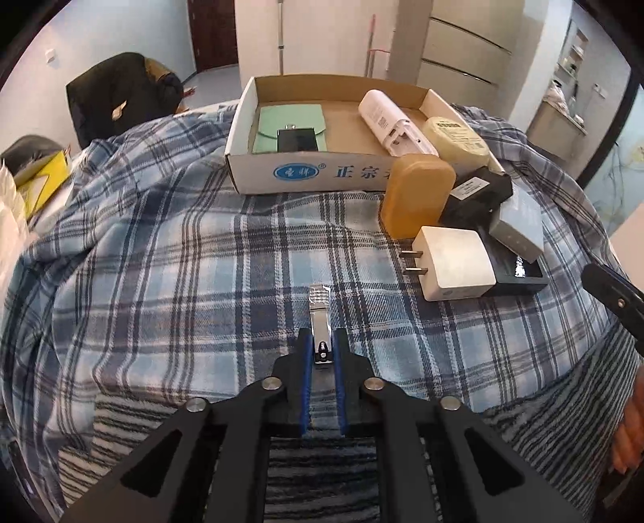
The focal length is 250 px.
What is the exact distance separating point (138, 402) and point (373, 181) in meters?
0.214

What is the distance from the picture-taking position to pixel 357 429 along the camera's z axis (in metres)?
0.062

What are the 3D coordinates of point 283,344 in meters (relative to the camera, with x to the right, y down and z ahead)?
(-0.021, 0.040, 0.129)

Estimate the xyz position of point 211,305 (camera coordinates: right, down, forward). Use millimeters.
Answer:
(-66, 20, 138)

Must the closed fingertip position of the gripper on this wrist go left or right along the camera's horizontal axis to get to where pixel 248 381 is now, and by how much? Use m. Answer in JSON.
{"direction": "left", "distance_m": 0.038}

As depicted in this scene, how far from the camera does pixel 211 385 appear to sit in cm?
11.2

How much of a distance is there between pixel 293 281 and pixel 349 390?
8.5 cm

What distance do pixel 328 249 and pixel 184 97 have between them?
3.211m

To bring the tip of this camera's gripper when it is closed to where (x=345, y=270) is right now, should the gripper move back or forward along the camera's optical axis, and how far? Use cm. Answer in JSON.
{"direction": "forward", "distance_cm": 2.3}

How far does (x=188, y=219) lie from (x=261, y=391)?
142 mm

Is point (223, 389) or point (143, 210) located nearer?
point (223, 389)

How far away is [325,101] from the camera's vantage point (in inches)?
10.35

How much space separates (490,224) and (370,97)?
0.189 meters

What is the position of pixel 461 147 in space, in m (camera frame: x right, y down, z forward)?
(0.116, -0.103, 0.163)

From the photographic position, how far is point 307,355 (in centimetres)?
9.5

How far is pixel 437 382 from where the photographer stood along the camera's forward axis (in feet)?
0.390

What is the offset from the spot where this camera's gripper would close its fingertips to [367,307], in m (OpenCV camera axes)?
(0.027, -0.014, 0.011)

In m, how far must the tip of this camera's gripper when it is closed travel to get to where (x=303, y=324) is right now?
0.012

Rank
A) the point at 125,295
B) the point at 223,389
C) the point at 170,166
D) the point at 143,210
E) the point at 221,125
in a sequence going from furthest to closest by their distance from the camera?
the point at 221,125
the point at 170,166
the point at 143,210
the point at 125,295
the point at 223,389

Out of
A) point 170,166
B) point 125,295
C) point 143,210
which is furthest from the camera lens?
point 170,166

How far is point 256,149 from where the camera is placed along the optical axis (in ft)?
0.675

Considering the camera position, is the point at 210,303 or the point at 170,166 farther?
the point at 170,166

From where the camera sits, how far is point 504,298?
15.0 centimetres

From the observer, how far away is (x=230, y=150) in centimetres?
14.5

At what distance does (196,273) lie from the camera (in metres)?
0.148

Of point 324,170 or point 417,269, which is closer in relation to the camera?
point 417,269

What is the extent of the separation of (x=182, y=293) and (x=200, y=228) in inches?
1.83
